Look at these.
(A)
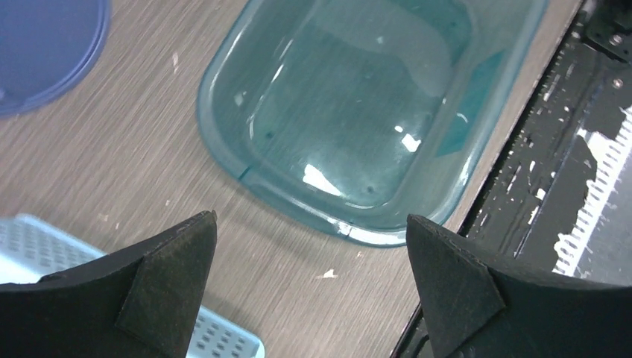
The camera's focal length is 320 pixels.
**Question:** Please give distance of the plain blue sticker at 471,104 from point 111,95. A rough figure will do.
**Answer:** About 15 in.

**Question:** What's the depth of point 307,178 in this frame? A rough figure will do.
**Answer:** About 14 in.

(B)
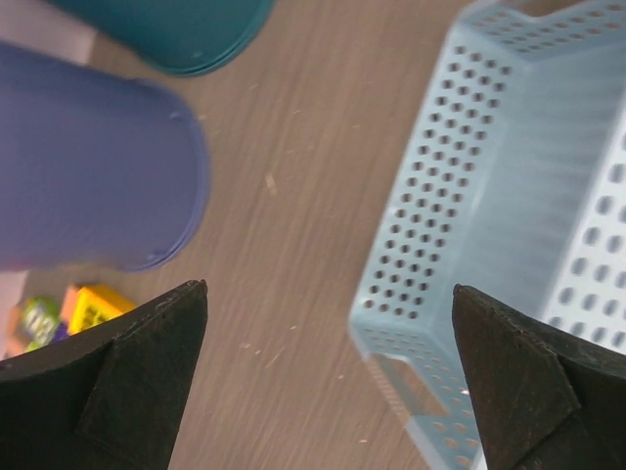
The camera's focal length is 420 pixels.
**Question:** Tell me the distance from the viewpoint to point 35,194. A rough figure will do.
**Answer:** About 13 in.

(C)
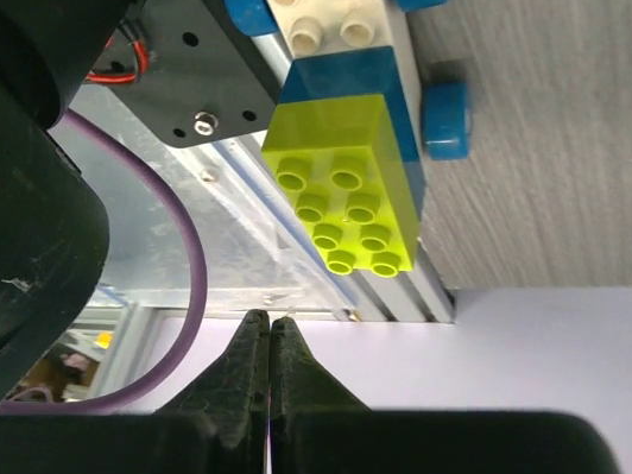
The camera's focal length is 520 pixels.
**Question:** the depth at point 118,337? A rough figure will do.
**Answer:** About 18 in.

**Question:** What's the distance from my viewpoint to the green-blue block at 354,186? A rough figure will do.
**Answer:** About 6 in.

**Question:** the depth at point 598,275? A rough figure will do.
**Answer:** About 11 in.

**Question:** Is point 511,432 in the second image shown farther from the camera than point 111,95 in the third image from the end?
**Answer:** No.

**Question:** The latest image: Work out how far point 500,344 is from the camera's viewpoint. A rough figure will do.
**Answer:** About 13 in.

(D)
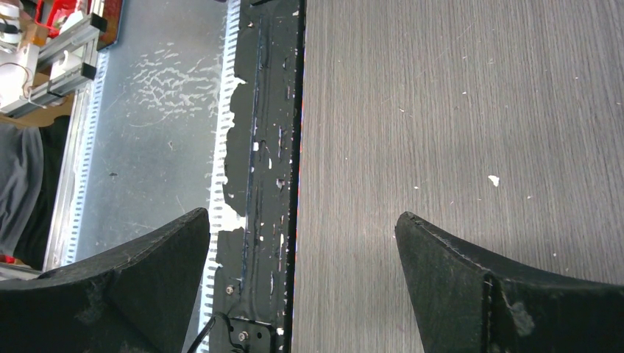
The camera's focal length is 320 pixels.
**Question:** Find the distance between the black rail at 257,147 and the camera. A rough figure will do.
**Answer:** About 16 in.

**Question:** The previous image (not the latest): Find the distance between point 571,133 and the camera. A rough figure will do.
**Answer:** About 8 in.

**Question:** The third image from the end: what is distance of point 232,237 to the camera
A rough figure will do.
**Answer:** About 20 in.

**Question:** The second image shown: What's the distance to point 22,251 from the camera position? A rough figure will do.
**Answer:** About 14 in.

